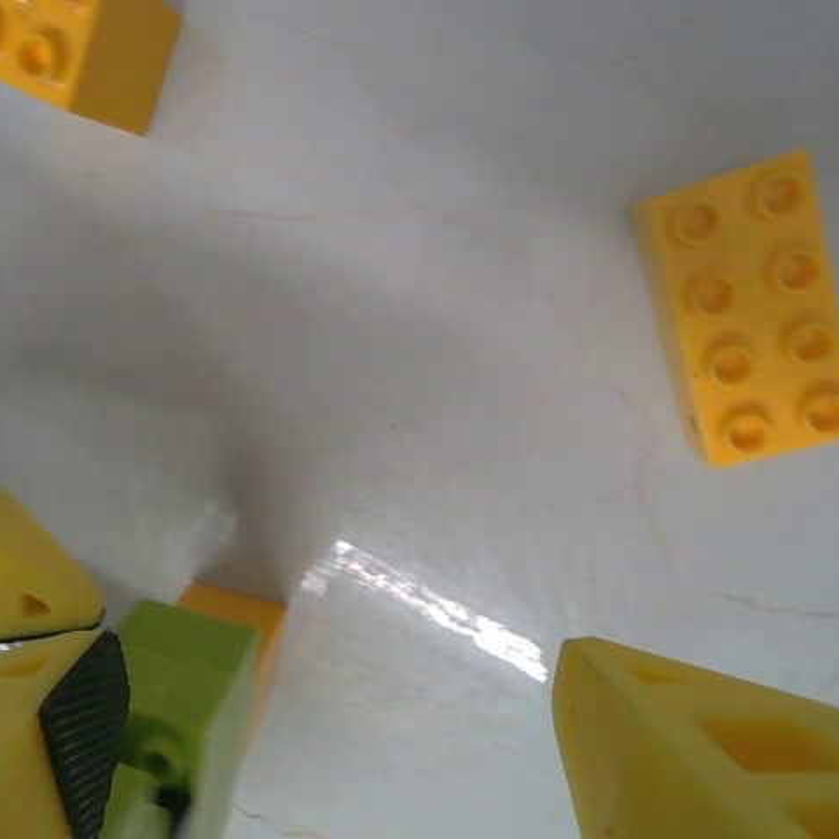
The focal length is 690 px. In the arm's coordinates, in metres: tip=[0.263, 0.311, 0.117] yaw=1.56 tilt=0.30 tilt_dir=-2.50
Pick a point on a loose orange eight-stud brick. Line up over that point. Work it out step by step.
Loose orange eight-stud brick: at (750, 306)
Going straight down, the gripper lands at: (404, 459)
Offset right in the picture ≈ 0.077 m
Offset up in the picture ≈ 0.046 m
Picture right, in the arm's axes = (cos(yaw), sin(yaw)) = (cos(1.56), sin(1.56)) = (0.011, 1.000)
Picture up, in the arm's axes = (-sin(yaw), cos(yaw)) = (-1.000, 0.011)
Move = offset right · picture right + offset up · picture up = 0.077 · (0.011, 1.000) + 0.046 · (-1.000, 0.011) = (-0.045, 0.078) m
Goal = tip + move = (0.263, 0.311) + (-0.045, 0.078) = (0.218, 0.389) m
Length of the move = √((-0.045)² + 0.078²) = 0.090 m
Lined up to begin with (within 0.02 m)? 0.090 ≥ 0.02, so no
